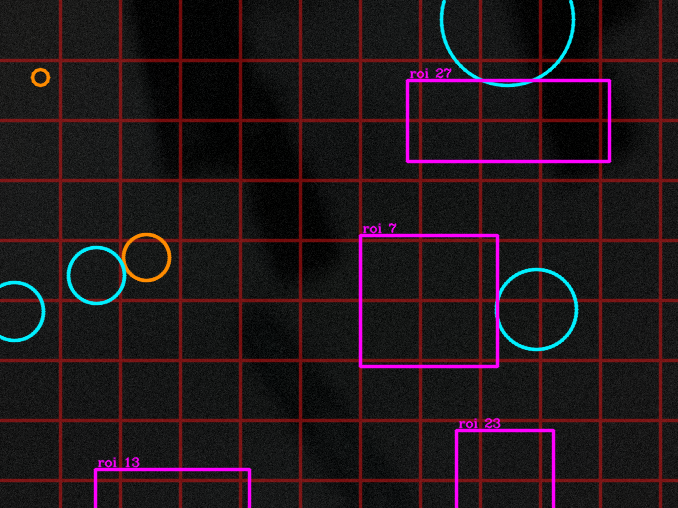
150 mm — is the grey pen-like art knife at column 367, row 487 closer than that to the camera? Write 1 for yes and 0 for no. 0
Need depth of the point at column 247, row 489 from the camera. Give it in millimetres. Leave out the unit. 270
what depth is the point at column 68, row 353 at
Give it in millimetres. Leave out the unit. 283
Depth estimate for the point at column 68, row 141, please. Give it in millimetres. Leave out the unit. 312
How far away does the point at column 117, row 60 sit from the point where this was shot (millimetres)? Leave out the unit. 325
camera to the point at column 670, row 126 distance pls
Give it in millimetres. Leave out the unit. 325
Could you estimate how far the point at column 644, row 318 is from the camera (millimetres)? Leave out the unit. 297
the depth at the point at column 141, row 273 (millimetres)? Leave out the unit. 295
